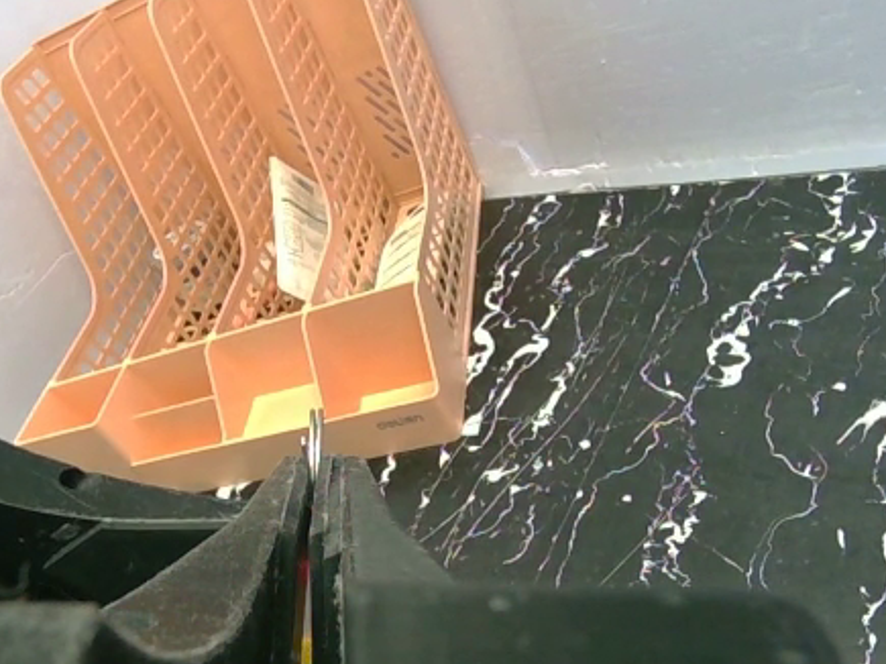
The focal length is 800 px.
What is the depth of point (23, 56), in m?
0.685
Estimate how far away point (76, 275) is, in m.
0.787
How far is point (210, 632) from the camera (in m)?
0.069
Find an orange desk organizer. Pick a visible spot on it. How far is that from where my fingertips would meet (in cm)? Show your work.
Where the fingertips would meet: pixel (316, 470), depth ≈ 14.9 cm
Orange desk organizer: pixel (280, 45), depth ≈ 59.7 cm
Ahead = object depth - fingertip depth = 59.7 - 14.9 = 44.8 cm
Right of the fingertips ≈ -5.2 cm
Down from the fingertips ≈ -26.7 cm
Straight-line distance = √(ahead² + right² + down²) = √(44.8² + (-5.2)² + (-26.7)²) = 52.4 cm
